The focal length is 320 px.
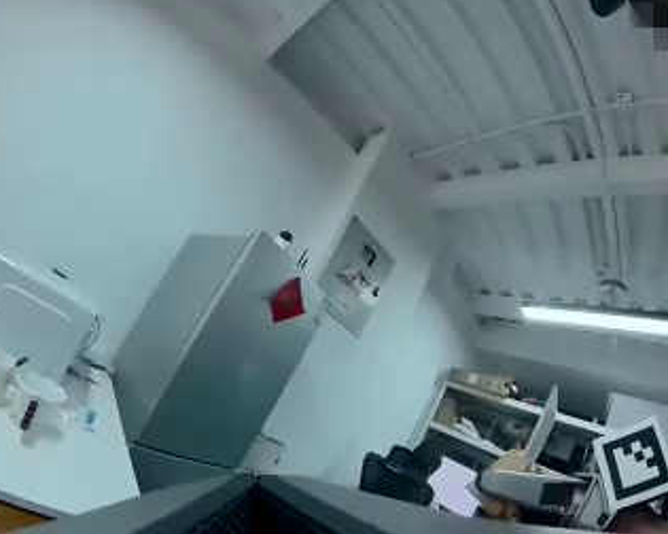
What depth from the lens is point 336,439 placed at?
80.82 inches

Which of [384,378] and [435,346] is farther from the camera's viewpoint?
[435,346]

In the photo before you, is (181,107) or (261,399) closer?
(261,399)

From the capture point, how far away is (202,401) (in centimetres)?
99.0

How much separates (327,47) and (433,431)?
336.4 cm

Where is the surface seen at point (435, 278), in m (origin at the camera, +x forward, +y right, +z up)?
(2.996, 0.929, -0.092)

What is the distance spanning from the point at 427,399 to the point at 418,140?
2.281 metres

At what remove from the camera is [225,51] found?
1784mm

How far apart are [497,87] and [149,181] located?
2.038 meters

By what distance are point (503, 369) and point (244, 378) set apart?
3686 millimetres

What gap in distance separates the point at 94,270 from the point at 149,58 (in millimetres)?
1220

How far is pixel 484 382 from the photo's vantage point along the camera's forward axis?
115.21 inches

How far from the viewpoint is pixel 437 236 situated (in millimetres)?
2785

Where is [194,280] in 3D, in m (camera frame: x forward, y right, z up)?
(1.188, -0.549, -0.043)

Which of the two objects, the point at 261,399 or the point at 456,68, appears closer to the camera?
the point at 261,399

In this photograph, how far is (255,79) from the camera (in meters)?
1.916

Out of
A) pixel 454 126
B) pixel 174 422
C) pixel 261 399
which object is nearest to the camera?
pixel 174 422

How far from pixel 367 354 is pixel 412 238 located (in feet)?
3.123

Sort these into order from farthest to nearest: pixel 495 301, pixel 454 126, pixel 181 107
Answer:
1. pixel 495 301
2. pixel 454 126
3. pixel 181 107

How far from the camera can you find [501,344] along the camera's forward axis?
362.2 cm

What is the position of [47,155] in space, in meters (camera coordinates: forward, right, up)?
(1.113, -1.280, 0.598)

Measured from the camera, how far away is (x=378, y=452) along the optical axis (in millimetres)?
2476

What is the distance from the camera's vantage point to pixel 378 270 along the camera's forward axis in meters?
2.263
